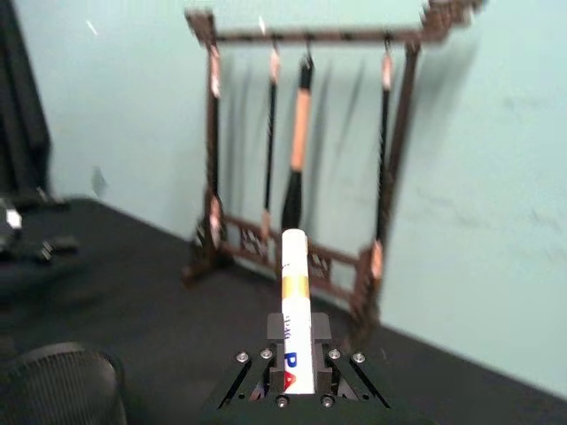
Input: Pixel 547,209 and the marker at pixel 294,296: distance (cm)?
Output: They're about 29.0 cm apart.
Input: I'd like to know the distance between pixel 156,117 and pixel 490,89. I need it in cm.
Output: They're about 52.8 cm apart.
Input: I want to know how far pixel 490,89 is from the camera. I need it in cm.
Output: Close to 32.2 cm.
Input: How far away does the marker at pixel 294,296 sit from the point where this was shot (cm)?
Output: It's 16.2 cm away.
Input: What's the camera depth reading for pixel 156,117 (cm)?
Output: Depth: 63.3 cm.
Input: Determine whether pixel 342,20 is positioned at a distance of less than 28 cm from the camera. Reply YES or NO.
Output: NO
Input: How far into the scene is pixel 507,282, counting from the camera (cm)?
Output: Somewhere near 35.3 cm.
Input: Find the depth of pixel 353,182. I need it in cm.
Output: 42.8 cm, roughly.
